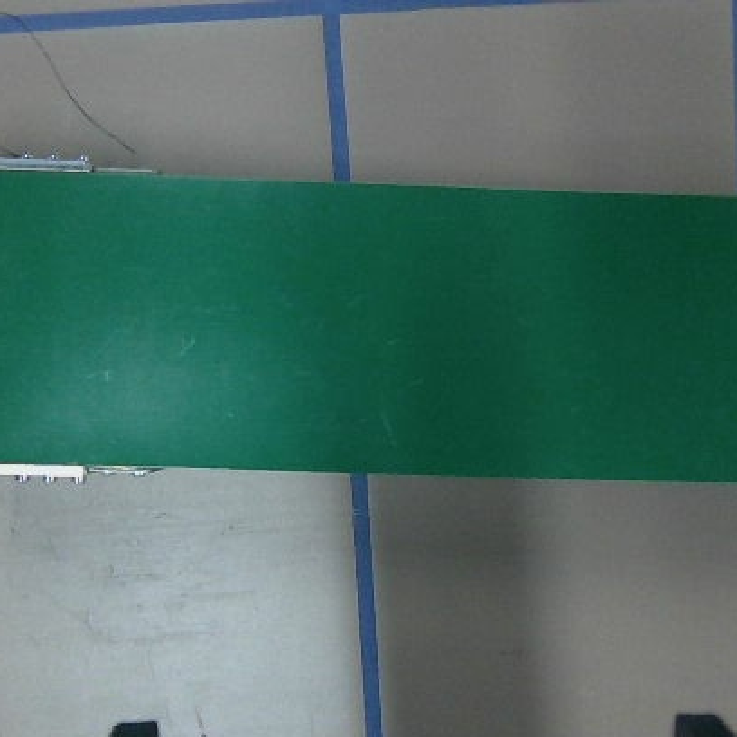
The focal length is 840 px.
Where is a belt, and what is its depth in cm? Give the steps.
Location: (396, 327)
Opposite edges: (425, 473), (433, 186)
Size in the image = sqrt((433 - 425)**2 + (473 - 186)**2) = 287 px
Real size ~ 14.9 cm
Depth = focal length * real size / size in the image = 840 * 14.9 / 287 = 43.6 cm
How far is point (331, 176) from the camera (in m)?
0.497
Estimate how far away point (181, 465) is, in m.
0.429
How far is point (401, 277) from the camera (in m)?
0.433
